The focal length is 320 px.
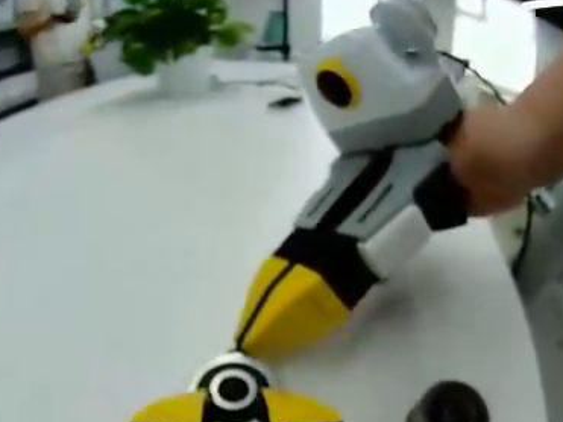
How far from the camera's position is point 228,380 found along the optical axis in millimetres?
121

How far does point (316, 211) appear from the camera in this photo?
0.596ft

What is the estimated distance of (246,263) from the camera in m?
0.218

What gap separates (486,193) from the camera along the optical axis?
0.528 ft

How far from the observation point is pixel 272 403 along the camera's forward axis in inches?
3.68

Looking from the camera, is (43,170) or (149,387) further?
(43,170)

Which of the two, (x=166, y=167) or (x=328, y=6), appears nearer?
(x=166, y=167)

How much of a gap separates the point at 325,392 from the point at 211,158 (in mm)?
302

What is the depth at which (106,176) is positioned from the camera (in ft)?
1.074

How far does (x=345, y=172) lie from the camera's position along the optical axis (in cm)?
19.4

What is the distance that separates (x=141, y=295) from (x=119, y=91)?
3.037 feet

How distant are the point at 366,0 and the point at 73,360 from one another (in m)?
4.935

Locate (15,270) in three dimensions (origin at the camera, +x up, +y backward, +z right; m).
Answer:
(-0.042, -0.181, -0.200)

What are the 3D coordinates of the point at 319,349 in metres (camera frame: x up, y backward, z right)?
(-0.073, -0.160, 0.022)

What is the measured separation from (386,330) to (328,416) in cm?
10.5

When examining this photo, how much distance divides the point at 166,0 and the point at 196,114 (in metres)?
0.331

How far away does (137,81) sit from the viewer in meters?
1.100

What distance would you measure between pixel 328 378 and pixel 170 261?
0.131 meters

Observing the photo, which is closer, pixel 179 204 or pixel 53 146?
pixel 179 204

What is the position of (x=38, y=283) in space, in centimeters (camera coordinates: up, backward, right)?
(-4.8, -17.5, -16.9)

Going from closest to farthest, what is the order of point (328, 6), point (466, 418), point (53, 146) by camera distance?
point (466, 418) < point (53, 146) < point (328, 6)

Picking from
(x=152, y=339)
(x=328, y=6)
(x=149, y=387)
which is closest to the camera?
(x=149, y=387)

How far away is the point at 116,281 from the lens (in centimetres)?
18.8
